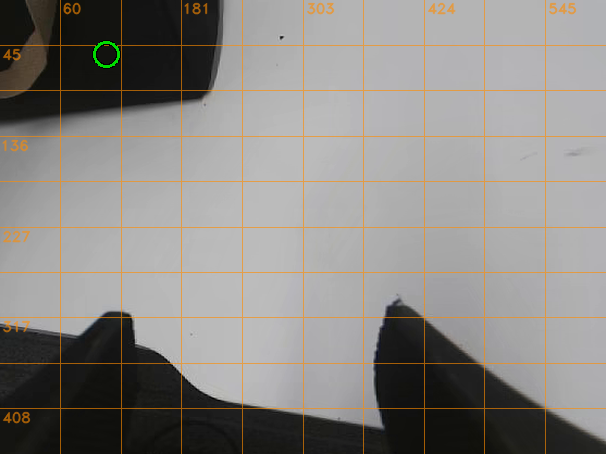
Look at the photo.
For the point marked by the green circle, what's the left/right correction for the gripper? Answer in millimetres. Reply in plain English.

The arm's lateral step to align the jaws with the point marked by the green circle is 93 mm to the left.

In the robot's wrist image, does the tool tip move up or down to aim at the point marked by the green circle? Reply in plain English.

To aim directly at the point marked by the green circle, the end effector must shift, in its own camera frame, up.

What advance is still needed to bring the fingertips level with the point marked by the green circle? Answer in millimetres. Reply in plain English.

The approach-axis offset between the TCP and the point marked by the green circle is 277 mm.

